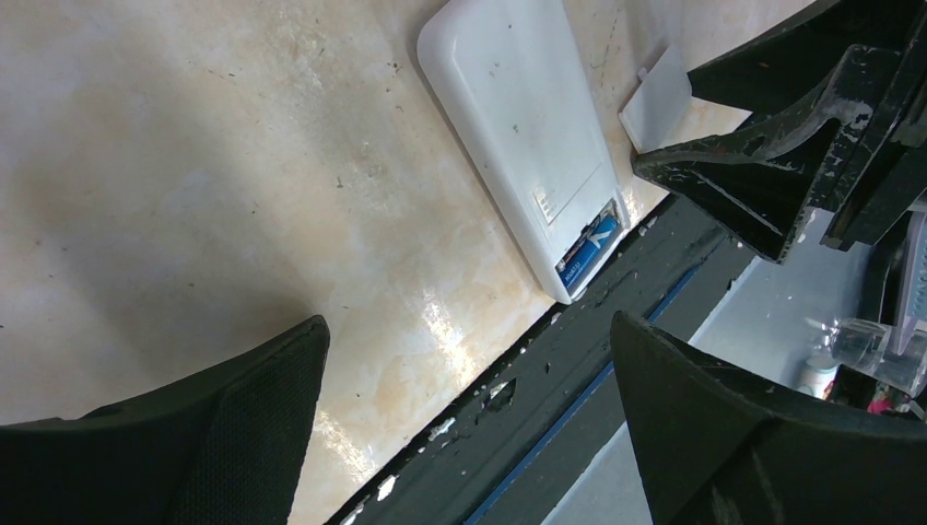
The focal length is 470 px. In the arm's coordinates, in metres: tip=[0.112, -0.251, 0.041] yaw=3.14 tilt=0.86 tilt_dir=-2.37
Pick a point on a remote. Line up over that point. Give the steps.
Remote: at (525, 131)
Going straight down, the gripper lands at: (414, 294)
Gap right in the image ≈ 0.033 m
Gap up in the image ≈ 0.057 m
Image right, in the arm's axes = (cos(yaw), sin(yaw)) = (cos(3.14), sin(3.14)) = (-1.000, 0.002)
Image up, in the arm's axes = (-sin(yaw), cos(yaw)) = (-0.002, -1.000)
Move = gap right × image right + gap up × image up = 0.033 × (-1.000, 0.002) + 0.057 × (-0.002, -1.000) = (-0.033, -0.057) m
Goal = tip + move = (0.112, -0.251) + (-0.033, -0.057) = (0.079, -0.308) m
Length of the move = √((-0.033)² + (-0.057)²) = 0.066 m
Already lined up (within 0.02 m)? 0.066 ≥ 0.02, so no
